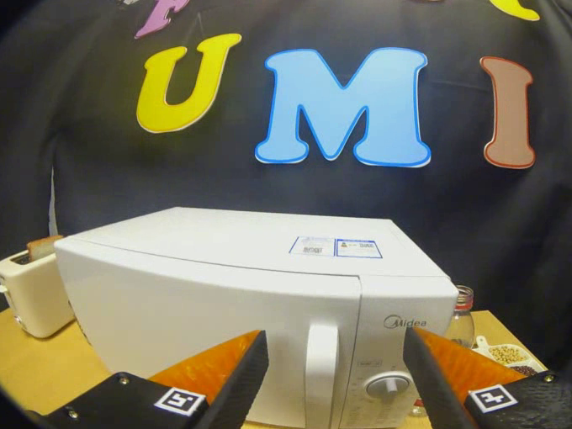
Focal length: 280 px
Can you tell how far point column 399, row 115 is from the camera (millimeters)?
approx. 464 mm

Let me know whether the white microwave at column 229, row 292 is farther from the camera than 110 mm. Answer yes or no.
yes

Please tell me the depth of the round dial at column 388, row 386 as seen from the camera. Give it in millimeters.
approx. 172 mm

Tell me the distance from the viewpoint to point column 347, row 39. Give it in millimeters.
approx. 476 mm

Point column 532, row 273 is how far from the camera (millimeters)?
approx. 420 mm

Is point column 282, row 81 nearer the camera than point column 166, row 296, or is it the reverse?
point column 166, row 296

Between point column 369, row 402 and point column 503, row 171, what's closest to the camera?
point column 369, row 402

